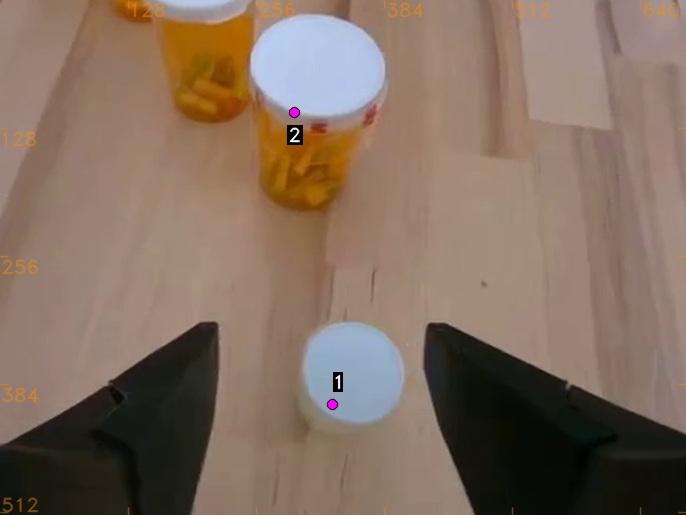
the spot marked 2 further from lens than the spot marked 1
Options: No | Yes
Yes

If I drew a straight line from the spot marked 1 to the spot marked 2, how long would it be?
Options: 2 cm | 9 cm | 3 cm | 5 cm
9 cm

